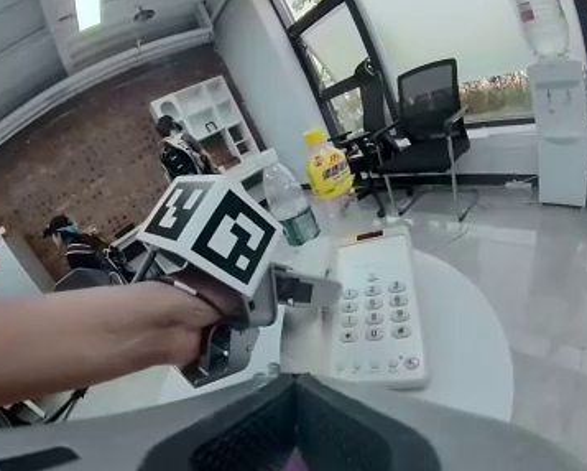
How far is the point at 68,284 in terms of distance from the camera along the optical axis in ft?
4.720

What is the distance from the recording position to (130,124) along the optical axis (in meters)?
2.676

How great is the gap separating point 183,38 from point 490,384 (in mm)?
3859

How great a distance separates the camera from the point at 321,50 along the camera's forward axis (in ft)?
8.097

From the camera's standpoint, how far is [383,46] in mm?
1930

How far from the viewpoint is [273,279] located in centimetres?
20.1

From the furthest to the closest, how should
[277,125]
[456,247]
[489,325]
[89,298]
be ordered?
1. [277,125]
2. [456,247]
3. [489,325]
4. [89,298]

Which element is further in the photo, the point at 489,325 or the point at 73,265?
the point at 73,265

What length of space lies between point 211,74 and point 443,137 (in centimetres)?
316.2

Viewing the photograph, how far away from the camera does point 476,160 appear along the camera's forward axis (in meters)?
1.622

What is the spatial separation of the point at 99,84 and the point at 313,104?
2696 mm

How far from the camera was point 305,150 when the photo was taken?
10.178 feet

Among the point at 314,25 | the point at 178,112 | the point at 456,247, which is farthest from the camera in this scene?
the point at 178,112

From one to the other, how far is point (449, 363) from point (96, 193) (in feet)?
11.557

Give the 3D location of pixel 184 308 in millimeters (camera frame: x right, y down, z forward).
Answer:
(-80, 53, 168)

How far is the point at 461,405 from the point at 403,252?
0.189 m

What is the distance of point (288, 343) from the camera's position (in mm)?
292

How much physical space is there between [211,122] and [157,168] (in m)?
0.930

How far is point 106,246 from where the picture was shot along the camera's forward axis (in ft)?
5.856

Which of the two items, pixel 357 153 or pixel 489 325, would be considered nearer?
pixel 489 325

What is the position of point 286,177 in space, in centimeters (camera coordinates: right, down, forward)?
(-1.1, -9.5, 39.9)

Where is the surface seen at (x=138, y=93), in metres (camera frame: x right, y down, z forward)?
(-1.973, -1.853, 2.670)

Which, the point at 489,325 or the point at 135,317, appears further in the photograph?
the point at 489,325
